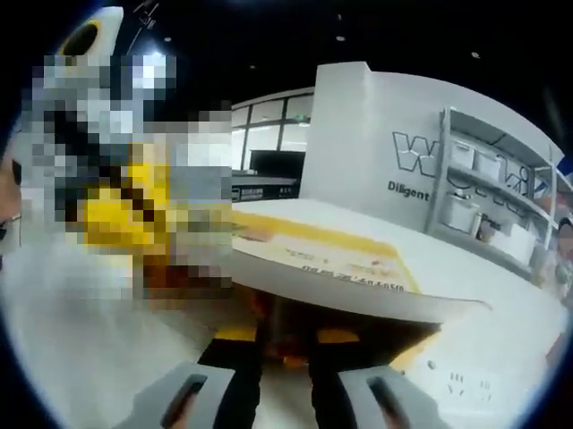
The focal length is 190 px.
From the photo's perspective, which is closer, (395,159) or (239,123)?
(395,159)

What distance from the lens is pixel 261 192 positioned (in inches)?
80.68

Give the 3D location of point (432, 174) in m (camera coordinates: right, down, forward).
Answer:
(1.768, -0.728, 1.692)

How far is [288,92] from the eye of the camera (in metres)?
2.800

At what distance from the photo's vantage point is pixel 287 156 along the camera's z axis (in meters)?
2.768

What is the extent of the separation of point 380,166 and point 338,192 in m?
0.689

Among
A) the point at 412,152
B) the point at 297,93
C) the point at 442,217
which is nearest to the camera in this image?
the point at 442,217

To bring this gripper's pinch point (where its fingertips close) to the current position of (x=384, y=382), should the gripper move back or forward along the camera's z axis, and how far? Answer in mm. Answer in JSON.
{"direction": "back", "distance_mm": 84}

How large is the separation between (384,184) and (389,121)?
0.874 m

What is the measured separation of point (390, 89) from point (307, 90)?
1541 mm

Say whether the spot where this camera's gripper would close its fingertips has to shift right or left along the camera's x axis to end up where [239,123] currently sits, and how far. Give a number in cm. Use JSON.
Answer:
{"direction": "left", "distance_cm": 104.5}

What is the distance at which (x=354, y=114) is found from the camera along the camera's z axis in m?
2.034

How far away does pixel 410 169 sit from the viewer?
1865 millimetres

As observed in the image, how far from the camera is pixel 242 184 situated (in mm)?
1780

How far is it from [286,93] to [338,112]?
4.697 ft

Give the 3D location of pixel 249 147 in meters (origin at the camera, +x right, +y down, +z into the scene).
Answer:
(-0.771, -1.812, 3.543)

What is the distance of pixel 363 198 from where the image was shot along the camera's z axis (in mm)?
2311

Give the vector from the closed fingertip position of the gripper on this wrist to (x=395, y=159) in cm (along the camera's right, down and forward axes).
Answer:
(134.9, -100.0, 182.1)

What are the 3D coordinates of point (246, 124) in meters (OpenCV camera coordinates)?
(-0.850, -2.338, 3.448)

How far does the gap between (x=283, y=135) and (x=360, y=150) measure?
1.576 m

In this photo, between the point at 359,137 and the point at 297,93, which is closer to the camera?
the point at 359,137

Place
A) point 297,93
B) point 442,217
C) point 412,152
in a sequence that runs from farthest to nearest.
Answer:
1. point 297,93
2. point 412,152
3. point 442,217

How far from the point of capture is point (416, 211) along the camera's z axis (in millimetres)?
1922

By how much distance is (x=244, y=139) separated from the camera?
355.7 centimetres

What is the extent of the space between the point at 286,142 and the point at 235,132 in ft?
4.498

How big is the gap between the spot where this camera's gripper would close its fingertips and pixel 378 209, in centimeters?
244.5

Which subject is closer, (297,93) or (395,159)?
(395,159)
